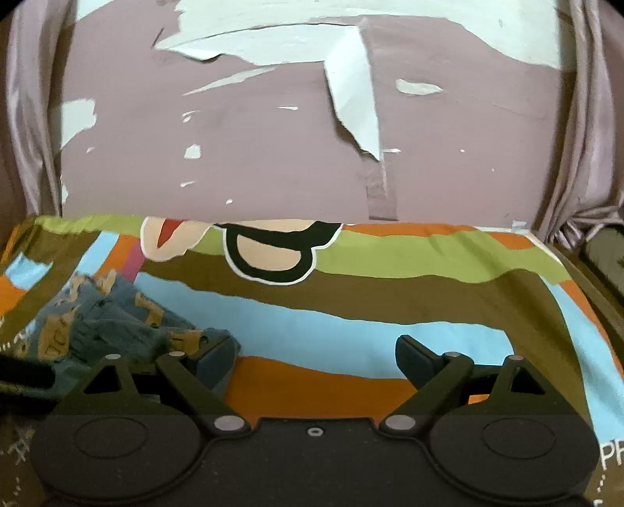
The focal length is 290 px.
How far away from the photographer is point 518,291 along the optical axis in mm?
247

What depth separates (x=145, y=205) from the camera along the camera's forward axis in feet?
1.41

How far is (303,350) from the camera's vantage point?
233 mm

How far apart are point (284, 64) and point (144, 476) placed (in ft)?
1.38

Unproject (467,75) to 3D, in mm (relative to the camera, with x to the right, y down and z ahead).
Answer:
(217, -277, 310)

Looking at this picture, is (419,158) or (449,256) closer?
(449,256)

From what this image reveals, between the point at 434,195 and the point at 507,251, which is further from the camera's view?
the point at 434,195

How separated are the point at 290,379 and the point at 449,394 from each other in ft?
0.53

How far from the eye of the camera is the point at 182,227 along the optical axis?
0.38m

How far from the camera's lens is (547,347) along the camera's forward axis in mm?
197

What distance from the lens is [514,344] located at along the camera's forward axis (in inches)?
8.28

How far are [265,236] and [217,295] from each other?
0.11 meters

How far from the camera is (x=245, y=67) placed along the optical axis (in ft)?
1.06

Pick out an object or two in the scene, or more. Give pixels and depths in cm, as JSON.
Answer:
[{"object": "pants", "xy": [105, 316], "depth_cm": 19.2}, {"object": "peeling mauve wall", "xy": [273, 137], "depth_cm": 37.7}]

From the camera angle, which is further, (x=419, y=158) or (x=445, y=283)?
(x=419, y=158)

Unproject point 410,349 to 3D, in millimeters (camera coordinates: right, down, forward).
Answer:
(41, 35, 120)

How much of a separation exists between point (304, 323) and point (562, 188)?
1.504 feet

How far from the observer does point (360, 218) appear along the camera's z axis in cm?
43.6
